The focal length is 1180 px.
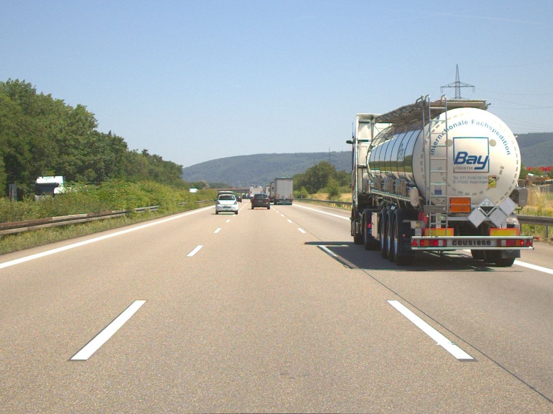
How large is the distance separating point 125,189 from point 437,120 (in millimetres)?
33731

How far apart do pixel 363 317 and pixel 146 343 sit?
348 centimetres

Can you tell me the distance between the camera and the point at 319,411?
330 inches

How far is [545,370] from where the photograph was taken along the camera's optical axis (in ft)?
33.8

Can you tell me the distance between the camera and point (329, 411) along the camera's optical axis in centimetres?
836

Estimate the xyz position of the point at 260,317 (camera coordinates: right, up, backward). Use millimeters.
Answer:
(-201, -1353, -14528)

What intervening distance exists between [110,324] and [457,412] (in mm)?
6255

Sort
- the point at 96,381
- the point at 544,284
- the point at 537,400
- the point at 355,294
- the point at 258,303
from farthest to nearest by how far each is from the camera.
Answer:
the point at 544,284 → the point at 355,294 → the point at 258,303 → the point at 96,381 → the point at 537,400

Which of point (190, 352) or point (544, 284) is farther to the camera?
point (544, 284)

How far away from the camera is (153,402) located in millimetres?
8668

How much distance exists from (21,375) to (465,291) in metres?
10.00

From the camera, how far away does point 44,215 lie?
124 ft

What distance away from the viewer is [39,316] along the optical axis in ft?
47.8

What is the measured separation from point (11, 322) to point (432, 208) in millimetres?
12383

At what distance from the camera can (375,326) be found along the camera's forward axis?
13.6 m

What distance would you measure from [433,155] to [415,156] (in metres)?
2.45

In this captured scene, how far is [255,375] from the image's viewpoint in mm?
9967

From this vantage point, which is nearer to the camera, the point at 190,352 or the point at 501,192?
the point at 190,352

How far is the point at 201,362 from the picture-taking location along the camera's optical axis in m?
10.6

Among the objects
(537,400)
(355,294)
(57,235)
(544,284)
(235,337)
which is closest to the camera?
(537,400)

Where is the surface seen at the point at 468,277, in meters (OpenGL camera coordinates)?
(3.51, -1.28, -21.67)

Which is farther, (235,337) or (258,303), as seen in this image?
(258,303)

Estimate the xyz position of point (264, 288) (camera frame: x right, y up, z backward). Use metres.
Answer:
(-0.19, -1.31, -18.98)
